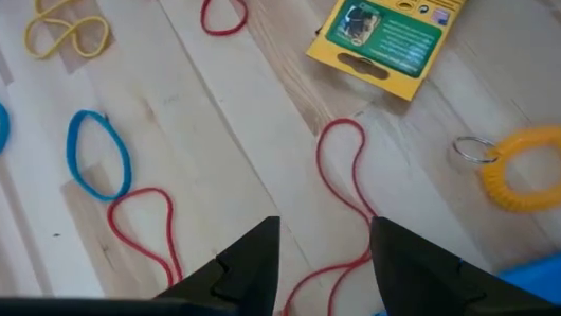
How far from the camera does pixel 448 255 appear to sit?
0.245 feet

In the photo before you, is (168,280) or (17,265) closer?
(168,280)

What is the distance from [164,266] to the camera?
0.23 m

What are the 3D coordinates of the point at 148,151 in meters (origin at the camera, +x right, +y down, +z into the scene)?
(-0.092, -0.005, 0.245)

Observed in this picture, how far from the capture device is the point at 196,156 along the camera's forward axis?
0.24 meters

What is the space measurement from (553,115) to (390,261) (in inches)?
6.81

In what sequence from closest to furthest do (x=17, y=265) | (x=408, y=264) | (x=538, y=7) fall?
(x=408, y=264)
(x=538, y=7)
(x=17, y=265)

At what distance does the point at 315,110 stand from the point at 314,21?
0.06 m

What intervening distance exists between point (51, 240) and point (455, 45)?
0.30 meters

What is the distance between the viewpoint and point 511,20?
0.20 m

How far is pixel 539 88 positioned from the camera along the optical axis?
0.20 m

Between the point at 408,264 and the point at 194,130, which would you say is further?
the point at 194,130

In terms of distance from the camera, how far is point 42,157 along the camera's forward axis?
0.867ft

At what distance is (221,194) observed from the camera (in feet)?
0.75

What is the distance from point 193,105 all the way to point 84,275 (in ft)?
0.46

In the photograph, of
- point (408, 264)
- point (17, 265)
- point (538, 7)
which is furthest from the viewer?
point (17, 265)

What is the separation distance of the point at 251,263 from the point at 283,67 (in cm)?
18.1

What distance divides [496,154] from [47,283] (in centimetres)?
30.8

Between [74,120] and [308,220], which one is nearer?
[308,220]

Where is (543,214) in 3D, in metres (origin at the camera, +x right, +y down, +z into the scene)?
(0.146, 0.031, 0.183)

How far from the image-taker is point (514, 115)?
195 mm

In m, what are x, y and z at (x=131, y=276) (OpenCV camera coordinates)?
(-0.100, 0.080, 0.232)

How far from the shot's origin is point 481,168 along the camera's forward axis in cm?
19.4
